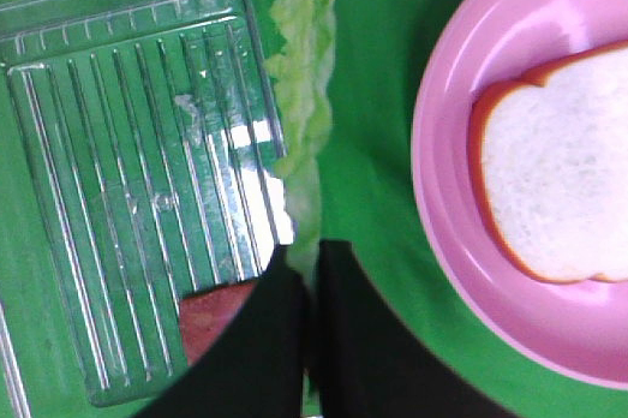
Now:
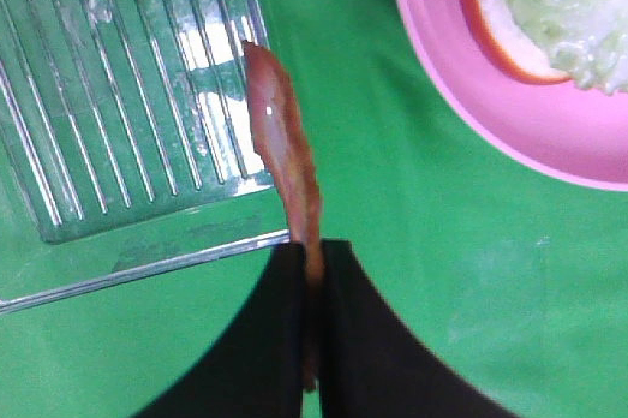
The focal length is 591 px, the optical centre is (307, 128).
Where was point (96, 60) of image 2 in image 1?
[155, 243]
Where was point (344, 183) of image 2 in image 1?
hidden
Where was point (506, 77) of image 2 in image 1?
[521, 275]
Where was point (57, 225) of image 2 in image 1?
[104, 389]
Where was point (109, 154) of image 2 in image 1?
[158, 326]
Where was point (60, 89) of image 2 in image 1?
[121, 267]
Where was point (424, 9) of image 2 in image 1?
[444, 215]
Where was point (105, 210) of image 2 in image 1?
[149, 378]
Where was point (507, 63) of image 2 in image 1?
[520, 264]
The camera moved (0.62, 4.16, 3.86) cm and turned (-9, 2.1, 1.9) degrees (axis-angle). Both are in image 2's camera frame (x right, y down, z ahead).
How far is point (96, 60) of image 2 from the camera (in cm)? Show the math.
In image 1: (155, 243)
Lens distortion: small
With the camera's turn undone = (155, 243) rotated by (9, -2.1, -1.9) degrees = (137, 155)
Disparity in y = 155 - 60 = 95 px
Pixels from centre = 155 - 128 = 27 px
Depth = (focal length * move down - pixels from centre * move ahead) / disparity = (591 * 4.16 - 27 * 3.86) / 95 = (2458.56 - 104.22) / 95 = 2354.34 / 95 = 24.8 cm
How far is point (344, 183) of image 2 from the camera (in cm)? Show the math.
In image 1: hidden, so can't triangulate
Depth ≈ 27.1 cm
